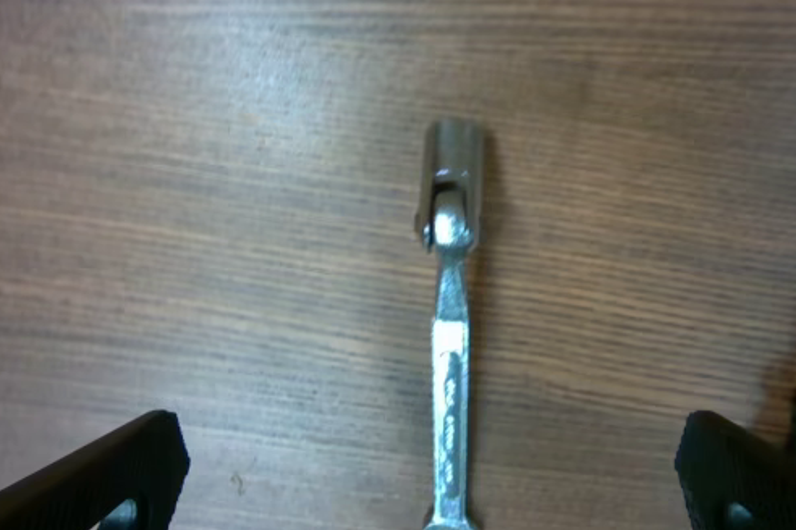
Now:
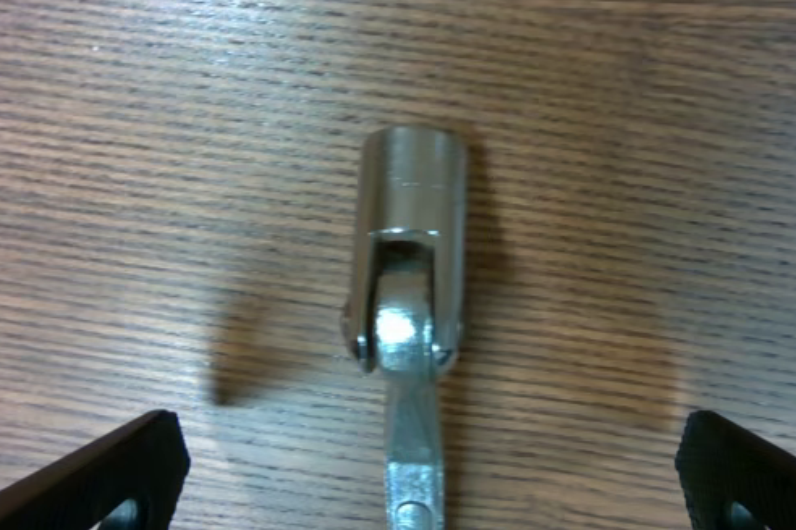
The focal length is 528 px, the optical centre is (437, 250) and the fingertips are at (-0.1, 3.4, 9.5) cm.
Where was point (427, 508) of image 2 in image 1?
[458, 358]
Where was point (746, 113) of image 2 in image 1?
[648, 117]
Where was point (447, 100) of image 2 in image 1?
[471, 109]
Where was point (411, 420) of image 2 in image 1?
[449, 285]
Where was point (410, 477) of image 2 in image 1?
[448, 333]
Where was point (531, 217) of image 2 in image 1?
[522, 179]
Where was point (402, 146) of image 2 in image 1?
[447, 127]
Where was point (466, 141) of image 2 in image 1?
[483, 133]
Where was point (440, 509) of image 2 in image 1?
[466, 360]
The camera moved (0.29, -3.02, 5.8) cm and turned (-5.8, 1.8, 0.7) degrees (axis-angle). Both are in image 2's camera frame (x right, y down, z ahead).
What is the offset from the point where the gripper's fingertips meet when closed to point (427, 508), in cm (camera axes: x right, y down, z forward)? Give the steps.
Same point in image 1: (458, 358)
Lens distortion: small
Corrected for the turn = (458, 358) rotated by (5.8, -1.8, -0.7) degrees = (442, 303)
Disparity in y = 303 - 508 = -205 px
Pixels from centre = 303 - 250 = 53 px
Depth = (focal length · move down - pixels from centre · move ahead) / disparity = (528 · (-3.02) - 53 · 5.8) / (-205) = (-1594.56 - 307.4) / (-205) = -1901.96 / (-205) = 9.3 cm
Right of the camera = (x - centre x) · depth / focal length = (427 - 437) · 9.3 / 528 = -0.2 cm
Down from the camera = (y - centre y) · depth / focal length = (508 - 250) · 9.3 / 528 = 4.5 cm
Offset = (right, down, depth) - fingertips = (-0.2, 4.5, 9.3) - (-0.1, 3.4, 9.5) = (-0.1, 1.1, -0.2) cm
Is that point where the fingertips would close? yes
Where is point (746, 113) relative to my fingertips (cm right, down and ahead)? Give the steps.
Same point in image 1: (648, 117)
Lens distortion: small
Corrected for the turn = (648, 117) rotated by (5.8, -1.8, -0.7) degrees = (633, 58)
Disparity in x = 633 - 746 = -113 px
Pixels from centre = 633 - 437 = 196 px
Depth = (focal length · move right - pixels from centre · move ahead) / disparity = (528 · 0.29 - 196 · 5.8) / (-113) = (153.12 - 1136.8) / (-113) = -983.68 / (-113) = 8.7 cm
Right of the camera = (x - centre x) · depth / focal length = (746 - 437) · 8.7 / 528 = 5.1 cm
Down from the camera = (y - centre y) · depth / focal length = (113 - 250) · 8.7 / 528 = -2.3 cm
Offset = (right, down, depth) - fingertips = (5.1, -2.3, 8.7) - (-0.1, 3.4, 9.5) = (5.2, -5.7, -0.8) cm
Is that point where the fingertips would close? no
